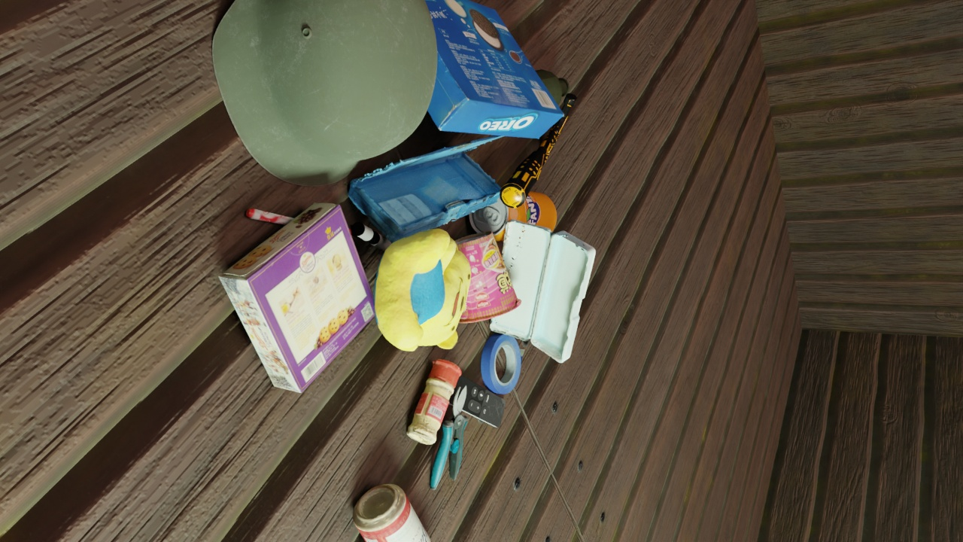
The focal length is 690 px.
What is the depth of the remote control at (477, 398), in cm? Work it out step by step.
Edge pixels: (452, 396), (504, 407)
True size across the line of sight ~ 7.9 cm
Size in the image = sqrt((504 - 452)**2 + (407 - 396)**2) = 53 px
Distance from the camera = focal length * true size / size in the image = 690 * 7.9 / 53 = 102.8 cm
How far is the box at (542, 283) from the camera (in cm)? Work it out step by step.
Edge pixels: (564, 231), (539, 350)
True size across the line of sight ~ 17.5 cm
Size in the image = sqrt((564 - 539)**2 + (350 - 231)**2) = 122 px
Distance from the camera = focal length * true size / size in the image = 690 * 17.5 / 122 = 99.0 cm
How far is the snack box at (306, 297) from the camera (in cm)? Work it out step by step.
Edge pixels: (273, 233), (337, 356)
True size across the line of sight ~ 14.5 cm
Size in the image = sqrt((337 - 273)**2 + (356 - 233)**2) = 139 px
Distance from the camera = focal length * true size / size in the image = 690 * 14.5 / 139 = 72.0 cm
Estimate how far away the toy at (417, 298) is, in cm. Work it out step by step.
Edge pixels: (427, 230), (427, 346)
True size across the line of sight ~ 14.2 cm
Size in the image = 346 - 230 = 116 px
Distance from the camera = focal length * true size / size in the image = 690 * 14.2 / 116 = 84.5 cm
